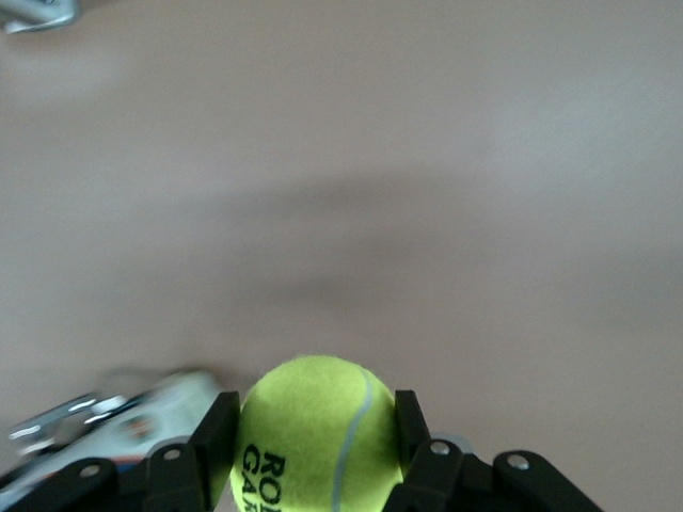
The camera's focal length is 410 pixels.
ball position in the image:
(315, 435)
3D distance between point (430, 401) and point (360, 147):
10.4 in.
